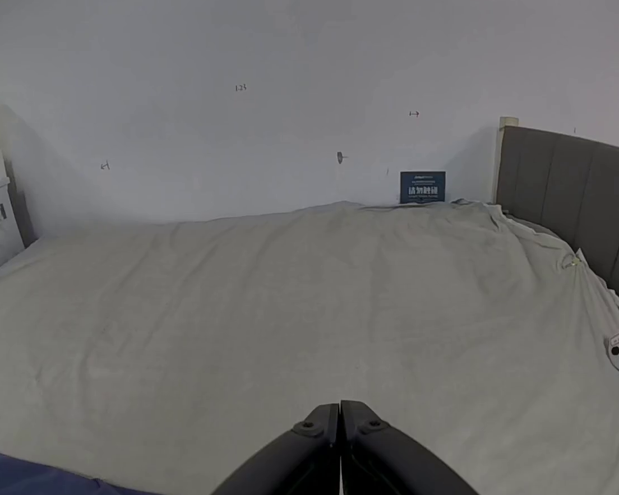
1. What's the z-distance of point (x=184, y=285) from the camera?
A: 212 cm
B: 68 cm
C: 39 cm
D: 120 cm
B: 68 cm
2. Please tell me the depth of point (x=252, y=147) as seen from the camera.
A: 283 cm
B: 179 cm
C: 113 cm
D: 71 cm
C: 113 cm
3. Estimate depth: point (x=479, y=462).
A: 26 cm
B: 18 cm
A: 26 cm
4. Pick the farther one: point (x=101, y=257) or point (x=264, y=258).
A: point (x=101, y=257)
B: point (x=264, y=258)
A: point (x=101, y=257)
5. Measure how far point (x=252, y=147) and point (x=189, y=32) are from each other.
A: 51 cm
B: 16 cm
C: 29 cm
A: 51 cm
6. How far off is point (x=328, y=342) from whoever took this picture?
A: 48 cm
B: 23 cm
A: 48 cm
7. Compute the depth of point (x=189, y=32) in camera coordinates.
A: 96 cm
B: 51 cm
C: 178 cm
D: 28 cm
A: 96 cm
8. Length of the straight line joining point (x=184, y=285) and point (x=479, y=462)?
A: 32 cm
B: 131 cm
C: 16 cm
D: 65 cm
D: 65 cm
